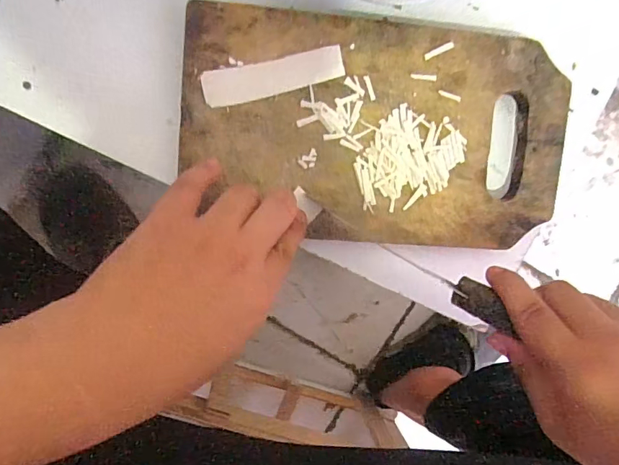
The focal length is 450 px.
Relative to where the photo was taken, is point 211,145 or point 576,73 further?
point 576,73

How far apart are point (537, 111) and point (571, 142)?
0.456m

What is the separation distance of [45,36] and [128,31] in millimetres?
55

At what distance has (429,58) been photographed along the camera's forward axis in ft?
1.089

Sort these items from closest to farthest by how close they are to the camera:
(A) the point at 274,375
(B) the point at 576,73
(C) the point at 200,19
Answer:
1. (C) the point at 200,19
2. (B) the point at 576,73
3. (A) the point at 274,375

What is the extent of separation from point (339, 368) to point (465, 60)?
51.8 centimetres

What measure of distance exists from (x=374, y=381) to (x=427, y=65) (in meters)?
0.503

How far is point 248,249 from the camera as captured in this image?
249 mm

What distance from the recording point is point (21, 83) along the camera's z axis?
1.025ft

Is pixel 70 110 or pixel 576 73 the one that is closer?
pixel 70 110

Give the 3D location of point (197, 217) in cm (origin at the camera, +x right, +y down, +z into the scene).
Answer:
(-6.2, -0.8, 25.0)

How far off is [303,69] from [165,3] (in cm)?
10.8

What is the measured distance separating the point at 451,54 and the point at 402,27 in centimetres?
4.0

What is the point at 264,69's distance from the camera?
1.045 feet

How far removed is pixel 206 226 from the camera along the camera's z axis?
0.248 meters

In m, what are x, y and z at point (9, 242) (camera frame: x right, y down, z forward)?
(-0.325, 0.011, 0.487)

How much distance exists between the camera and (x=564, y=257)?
0.750 m

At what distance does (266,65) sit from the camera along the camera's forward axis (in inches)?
12.55

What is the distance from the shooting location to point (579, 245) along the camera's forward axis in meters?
0.750

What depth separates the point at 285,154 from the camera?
1.075ft

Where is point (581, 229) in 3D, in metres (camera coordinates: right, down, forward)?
(0.444, -0.004, 0.745)

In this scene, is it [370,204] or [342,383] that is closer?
[370,204]

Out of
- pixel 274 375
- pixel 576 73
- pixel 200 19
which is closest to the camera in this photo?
pixel 200 19
